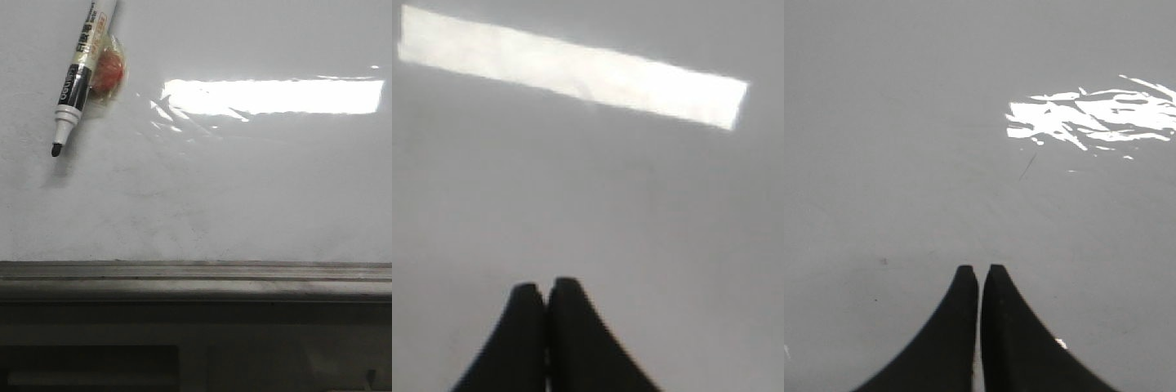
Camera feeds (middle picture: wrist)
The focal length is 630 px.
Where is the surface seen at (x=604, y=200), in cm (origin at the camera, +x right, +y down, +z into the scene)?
(0.5, 0.1, 21.3)

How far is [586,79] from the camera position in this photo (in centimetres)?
22.2

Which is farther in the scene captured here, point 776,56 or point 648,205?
point 776,56

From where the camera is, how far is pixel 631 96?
0.736ft

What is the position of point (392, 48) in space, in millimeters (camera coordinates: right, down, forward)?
(-66, -50, 210)

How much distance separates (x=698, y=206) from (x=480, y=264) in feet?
0.253

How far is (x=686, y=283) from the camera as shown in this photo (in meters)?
0.213

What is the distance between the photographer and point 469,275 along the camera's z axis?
0.644ft

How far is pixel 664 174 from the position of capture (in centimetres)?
22.1

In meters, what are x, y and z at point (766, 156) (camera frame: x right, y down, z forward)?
(0.064, -0.014, 0.232)

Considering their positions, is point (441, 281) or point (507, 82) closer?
point (441, 281)

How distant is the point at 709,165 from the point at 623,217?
0.038m

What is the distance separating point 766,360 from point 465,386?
0.151m

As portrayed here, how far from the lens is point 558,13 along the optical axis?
230 millimetres

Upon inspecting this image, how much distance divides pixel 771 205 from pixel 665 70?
0.060 m

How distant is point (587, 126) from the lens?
0.718ft

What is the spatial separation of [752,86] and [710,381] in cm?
10.6

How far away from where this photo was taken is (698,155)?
22.6 centimetres

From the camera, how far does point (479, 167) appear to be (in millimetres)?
205

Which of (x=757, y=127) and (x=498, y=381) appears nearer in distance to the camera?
(x=498, y=381)

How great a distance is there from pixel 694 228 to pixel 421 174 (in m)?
0.093

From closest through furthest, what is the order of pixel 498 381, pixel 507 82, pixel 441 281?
pixel 498 381 → pixel 441 281 → pixel 507 82

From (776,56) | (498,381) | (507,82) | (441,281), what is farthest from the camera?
(776,56)
